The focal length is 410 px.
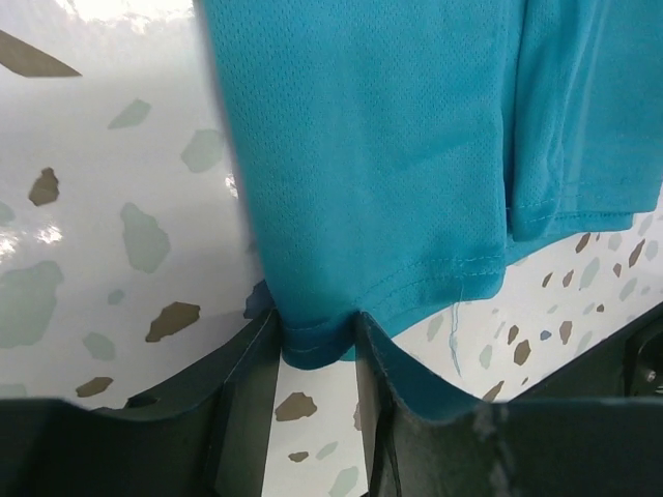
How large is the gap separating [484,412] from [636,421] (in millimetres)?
12

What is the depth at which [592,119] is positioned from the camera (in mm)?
190

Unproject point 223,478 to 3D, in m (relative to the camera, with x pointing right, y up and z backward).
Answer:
(-0.020, -0.040, -0.070)

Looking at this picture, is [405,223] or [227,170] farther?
[405,223]

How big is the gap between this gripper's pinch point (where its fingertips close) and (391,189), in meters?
0.055

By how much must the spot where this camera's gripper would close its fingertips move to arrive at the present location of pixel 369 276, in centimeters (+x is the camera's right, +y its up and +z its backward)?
(2.0, 1.5, -0.5)

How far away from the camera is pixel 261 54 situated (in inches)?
4.43

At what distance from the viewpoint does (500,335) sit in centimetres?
22.6

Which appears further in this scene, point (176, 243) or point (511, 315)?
point (511, 315)

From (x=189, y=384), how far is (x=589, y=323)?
0.278 m

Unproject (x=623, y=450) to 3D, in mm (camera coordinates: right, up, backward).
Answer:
(22, -15, -31)

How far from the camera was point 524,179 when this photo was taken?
164 millimetres

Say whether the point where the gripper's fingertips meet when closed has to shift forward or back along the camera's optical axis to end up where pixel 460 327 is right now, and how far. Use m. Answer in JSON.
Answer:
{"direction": "forward", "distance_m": 0.058}

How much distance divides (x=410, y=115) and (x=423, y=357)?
117 millimetres

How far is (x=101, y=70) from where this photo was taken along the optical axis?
102mm

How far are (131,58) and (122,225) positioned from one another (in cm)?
4.5

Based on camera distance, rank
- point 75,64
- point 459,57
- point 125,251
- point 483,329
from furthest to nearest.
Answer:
point 483,329, point 459,57, point 125,251, point 75,64

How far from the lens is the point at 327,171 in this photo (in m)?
0.131

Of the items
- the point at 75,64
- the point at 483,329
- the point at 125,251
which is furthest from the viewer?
the point at 483,329

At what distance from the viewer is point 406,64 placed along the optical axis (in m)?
0.135

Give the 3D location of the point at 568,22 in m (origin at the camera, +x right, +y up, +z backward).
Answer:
(0.087, 0.087, -0.150)

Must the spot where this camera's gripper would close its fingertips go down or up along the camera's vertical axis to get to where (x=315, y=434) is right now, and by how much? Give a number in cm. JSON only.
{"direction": "down", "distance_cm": 5.8}

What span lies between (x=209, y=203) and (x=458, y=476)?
0.109 m

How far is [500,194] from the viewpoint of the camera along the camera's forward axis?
163 millimetres

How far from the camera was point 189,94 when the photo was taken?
114 millimetres

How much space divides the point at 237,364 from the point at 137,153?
0.217 ft
